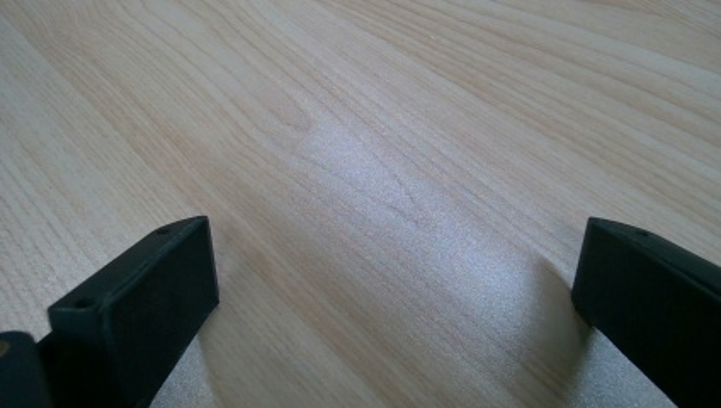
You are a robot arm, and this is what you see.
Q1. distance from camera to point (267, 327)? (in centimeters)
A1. Depth: 9.3 cm.

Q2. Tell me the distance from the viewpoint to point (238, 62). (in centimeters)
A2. The depth is 13.5 cm.

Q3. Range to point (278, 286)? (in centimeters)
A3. The camera is 9.7 cm from point (278, 286).

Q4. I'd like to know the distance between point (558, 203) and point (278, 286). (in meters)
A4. Around 0.083 m.

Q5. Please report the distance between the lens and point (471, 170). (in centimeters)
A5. Looks like 11.3 cm.

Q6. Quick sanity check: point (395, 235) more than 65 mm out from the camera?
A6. Yes

